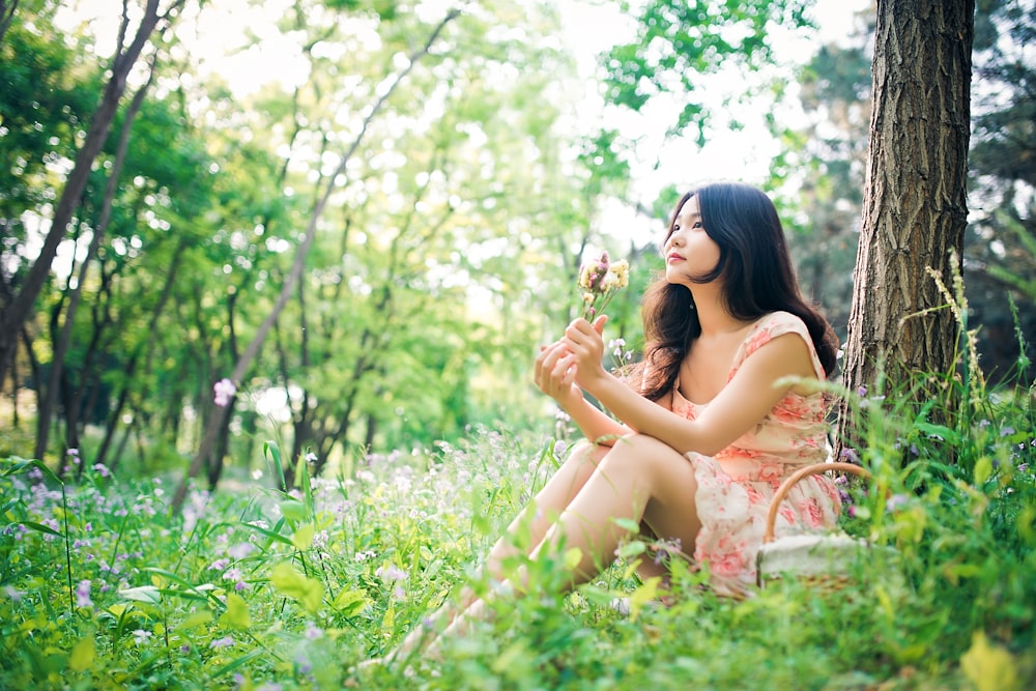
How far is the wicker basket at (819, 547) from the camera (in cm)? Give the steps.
Edge pixels: (812, 465), (812, 577)
Physical size ≈ 22.7 cm
Apparent size = 577 − 465 = 112 px
Focal length ≈ 700 px
Distance from the camera = focal length × physical size ÷ apparent size = 700 × 22.7 ÷ 112 = 141.9 cm
